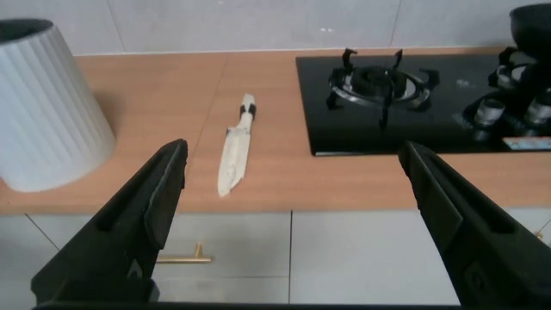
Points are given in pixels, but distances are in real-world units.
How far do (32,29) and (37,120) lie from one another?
4.55 inches

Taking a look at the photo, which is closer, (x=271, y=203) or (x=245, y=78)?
(x=271, y=203)

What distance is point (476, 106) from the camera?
521mm

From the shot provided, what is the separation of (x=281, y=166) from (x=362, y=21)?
0.62 meters

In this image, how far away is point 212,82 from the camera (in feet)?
1.96

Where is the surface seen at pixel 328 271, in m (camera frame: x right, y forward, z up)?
(0.118, 0.590, -0.247)

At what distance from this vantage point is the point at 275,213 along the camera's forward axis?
1.421 ft

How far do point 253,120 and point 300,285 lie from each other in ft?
1.30

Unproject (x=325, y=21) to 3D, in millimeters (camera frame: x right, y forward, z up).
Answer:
(151, 804, 380)

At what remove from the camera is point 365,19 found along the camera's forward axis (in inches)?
31.59

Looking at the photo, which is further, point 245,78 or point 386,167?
point 245,78

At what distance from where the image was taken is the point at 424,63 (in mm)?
660

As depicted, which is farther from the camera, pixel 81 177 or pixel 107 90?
pixel 107 90

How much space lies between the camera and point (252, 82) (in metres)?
0.59

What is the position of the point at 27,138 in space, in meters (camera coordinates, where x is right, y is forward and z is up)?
(-0.309, 0.357, 0.020)

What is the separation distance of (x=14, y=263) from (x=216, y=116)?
0.46 metres

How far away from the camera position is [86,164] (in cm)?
41.7

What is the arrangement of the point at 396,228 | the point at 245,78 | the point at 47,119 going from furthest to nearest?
the point at 245,78 > the point at 396,228 > the point at 47,119

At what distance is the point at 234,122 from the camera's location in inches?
18.96

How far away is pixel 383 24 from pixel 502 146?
524 millimetres

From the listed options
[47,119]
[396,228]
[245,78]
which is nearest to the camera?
[47,119]

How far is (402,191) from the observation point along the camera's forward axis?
1.234 ft

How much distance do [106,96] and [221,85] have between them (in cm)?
22.5
